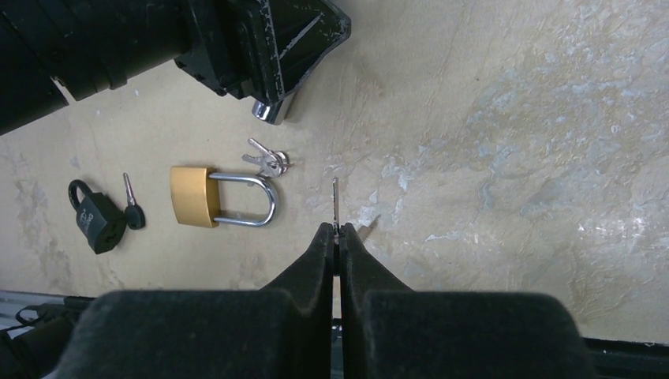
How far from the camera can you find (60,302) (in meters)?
0.50

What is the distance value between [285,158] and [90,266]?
1.168ft

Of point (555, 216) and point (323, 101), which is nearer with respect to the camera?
point (555, 216)

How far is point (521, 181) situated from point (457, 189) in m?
0.04

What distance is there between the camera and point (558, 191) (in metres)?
0.20

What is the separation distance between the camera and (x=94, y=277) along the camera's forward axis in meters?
0.45

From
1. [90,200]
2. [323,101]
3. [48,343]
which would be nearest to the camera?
[323,101]

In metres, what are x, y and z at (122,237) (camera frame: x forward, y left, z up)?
(0.403, 0.259, -0.050)

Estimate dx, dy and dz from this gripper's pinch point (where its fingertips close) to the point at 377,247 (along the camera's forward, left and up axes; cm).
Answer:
(11.4, -3.0, -2.5)

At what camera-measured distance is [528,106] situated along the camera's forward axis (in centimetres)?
20.1

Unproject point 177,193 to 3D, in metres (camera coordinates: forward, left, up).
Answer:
(0.320, 0.153, 0.002)

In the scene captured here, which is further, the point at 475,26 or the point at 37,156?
the point at 37,156

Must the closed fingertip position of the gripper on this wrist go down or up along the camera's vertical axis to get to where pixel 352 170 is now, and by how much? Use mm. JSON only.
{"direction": "up", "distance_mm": 33}

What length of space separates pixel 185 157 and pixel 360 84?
0.19 metres

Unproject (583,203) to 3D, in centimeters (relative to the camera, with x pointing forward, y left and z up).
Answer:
(20.0, -14.3, -0.5)

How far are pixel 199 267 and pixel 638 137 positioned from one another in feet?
1.21

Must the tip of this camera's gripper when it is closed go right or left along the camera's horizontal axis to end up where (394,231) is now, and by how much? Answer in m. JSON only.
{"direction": "right", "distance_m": 0.042}

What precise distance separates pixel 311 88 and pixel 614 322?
25.2cm

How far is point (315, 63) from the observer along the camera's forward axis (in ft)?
0.67

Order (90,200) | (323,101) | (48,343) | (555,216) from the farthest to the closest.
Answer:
1. (48,343)
2. (90,200)
3. (323,101)
4. (555,216)

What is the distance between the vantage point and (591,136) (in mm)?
192

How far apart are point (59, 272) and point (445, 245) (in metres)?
0.55

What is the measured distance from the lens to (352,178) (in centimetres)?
26.0

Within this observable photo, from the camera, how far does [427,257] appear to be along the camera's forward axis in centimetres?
24.9

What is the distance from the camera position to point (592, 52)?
184 millimetres

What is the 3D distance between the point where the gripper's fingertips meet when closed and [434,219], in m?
0.11

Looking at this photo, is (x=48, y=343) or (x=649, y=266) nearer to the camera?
(x=649, y=266)
